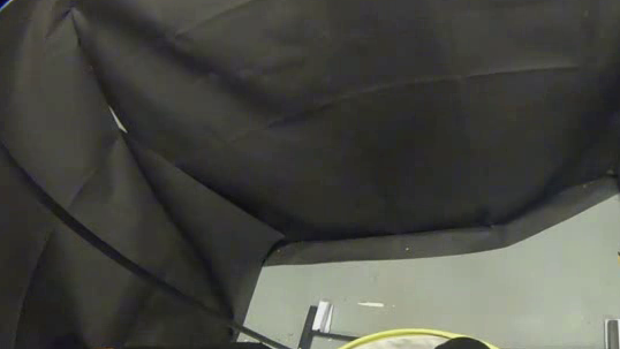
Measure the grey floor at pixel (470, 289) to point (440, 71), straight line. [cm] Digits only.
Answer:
65.8
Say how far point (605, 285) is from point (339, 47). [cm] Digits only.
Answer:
94.3
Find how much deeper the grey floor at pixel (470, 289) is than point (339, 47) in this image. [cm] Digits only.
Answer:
14.3
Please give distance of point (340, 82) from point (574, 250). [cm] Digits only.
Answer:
81.5
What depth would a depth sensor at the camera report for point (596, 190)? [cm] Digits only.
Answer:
86.3
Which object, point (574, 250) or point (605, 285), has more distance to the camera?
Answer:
point (574, 250)
